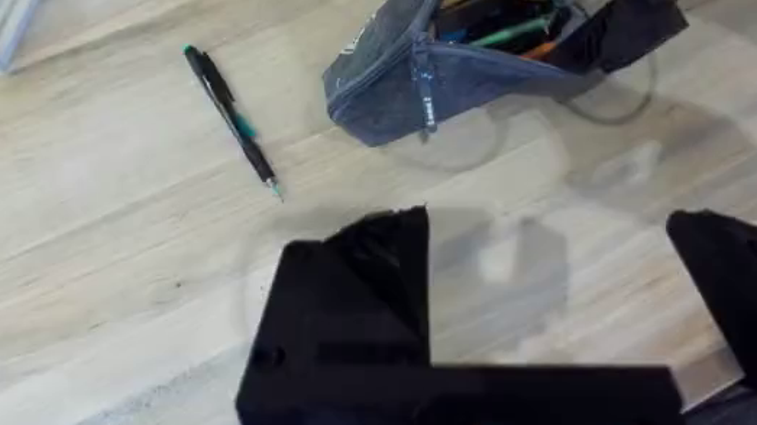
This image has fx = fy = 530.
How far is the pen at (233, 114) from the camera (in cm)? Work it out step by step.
Physical span ≈ 13.7 cm
Endpoints: (191, 47), (280, 190)
Apparent span = √((280 − 191)² + (190 − 47)²) = 168 px
Depth = focal length × physical span / apparent span = 530 × 13.7 / 168 = 43.2 cm
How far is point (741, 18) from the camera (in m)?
0.499
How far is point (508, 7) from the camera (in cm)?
44.1
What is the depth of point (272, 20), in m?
0.449
